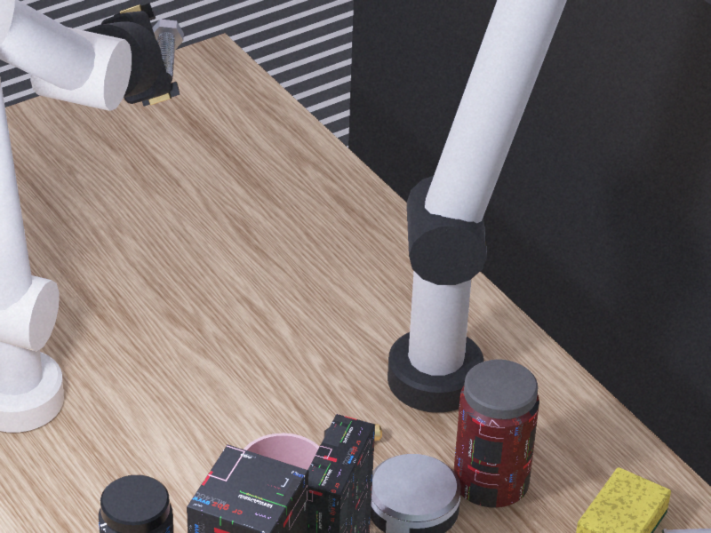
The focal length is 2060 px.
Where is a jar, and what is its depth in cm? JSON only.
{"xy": [496, 433], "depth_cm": 184.1}
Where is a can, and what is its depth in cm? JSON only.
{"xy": [414, 495], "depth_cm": 187.3}
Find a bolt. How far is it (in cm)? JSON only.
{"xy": [168, 42], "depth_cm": 218.5}
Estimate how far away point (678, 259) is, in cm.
220.1
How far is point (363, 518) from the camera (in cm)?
179.1
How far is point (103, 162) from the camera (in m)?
2.292
